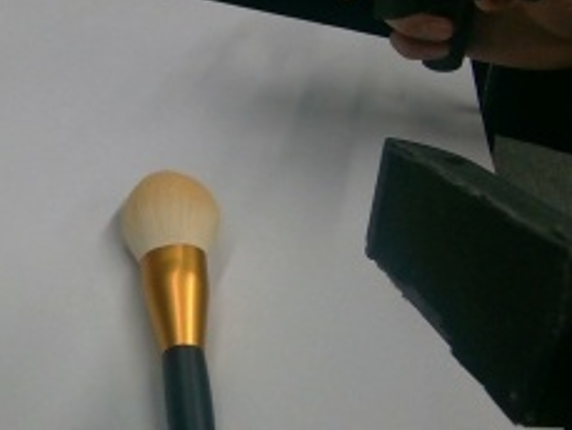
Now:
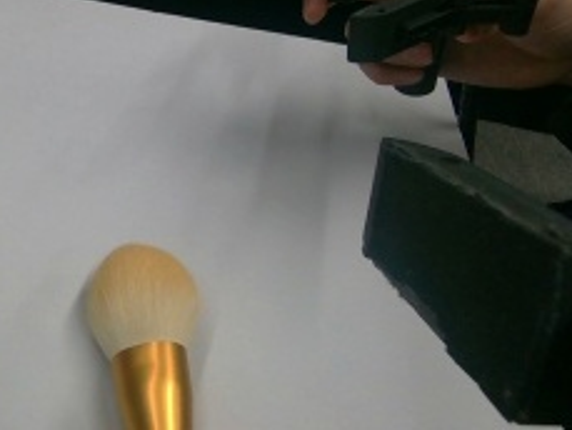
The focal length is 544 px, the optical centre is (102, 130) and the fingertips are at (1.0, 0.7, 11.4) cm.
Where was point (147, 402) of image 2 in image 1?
[170, 287]
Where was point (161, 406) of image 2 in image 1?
[182, 291]
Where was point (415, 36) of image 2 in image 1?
out of view
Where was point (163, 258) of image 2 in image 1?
[191, 182]
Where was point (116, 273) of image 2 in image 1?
[149, 189]
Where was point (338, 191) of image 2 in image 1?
[361, 161]
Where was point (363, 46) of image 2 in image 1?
[388, 3]
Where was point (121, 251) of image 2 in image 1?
[153, 175]
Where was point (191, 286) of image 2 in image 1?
[214, 206]
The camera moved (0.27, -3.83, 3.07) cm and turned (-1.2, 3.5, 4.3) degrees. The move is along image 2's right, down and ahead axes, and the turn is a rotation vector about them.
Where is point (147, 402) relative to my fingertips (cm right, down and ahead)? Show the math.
In image 1: (170, 287)
Lens distortion: small
Without the rotation = (170, 287) rotated by (1.2, -3.5, -4.3) degrees = (147, 270)
Disparity in y = 270 - 402 = -132 px
Pixels from centre = 270 - 130 = 140 px
Depth = (focal length * move down - pixels from centre * move ahead) / disparity = (544 * (-3.83) - 140 * 3.07) / (-132) = (-2083.52 - 429.8) / (-132) = -2513.32 / (-132) = 19.0 cm
Right of the camera = (x - centre x) * depth / focal length = (147 - 102) * 19.0 / 544 = 1.6 cm
Down from the camera = (y - centre y) * depth / focal length = (402 - 130) * 19.0 / 544 = 9.5 cm
Offset = (right, down, depth) - fingertips = (1.6, 9.5, 19.0) - (1.0, 0.7, 11.4) = (0.6, 8.8, 7.6) cm
Is that point where the fingertips would close? no
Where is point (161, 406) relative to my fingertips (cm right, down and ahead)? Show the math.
In image 1: (182, 291)
Lens distortion: small
Without the rotation = (182, 291) rotated by (1.2, -3.5, -4.3) degrees = (159, 272)
Disparity in y = 272 - 406 = -134 px
Pixels from centre = 272 - 130 = 142 px
Depth = (focal length * move down - pixels from centre * move ahead) / disparity = (544 * (-3.83) - 142 * 3.07) / (-134) = (-2083.52 - 435.94) / (-134) = -2519.46 / (-134) = 18.8 cm
Right of the camera = (x - centre x) * depth / focal length = (161 - 102) * 18.8 / 544 = 2.0 cm
Down from the camera = (y - centre y) * depth / focal length = (406 - 130) * 18.8 / 544 = 9.5 cm
Offset = (right, down, depth) - fingertips = (2.0, 9.5, 18.8) - (1.0, 0.7, 11.4) = (1.0, 8.8, 7.4) cm
Is that point where the fingertips would close? no
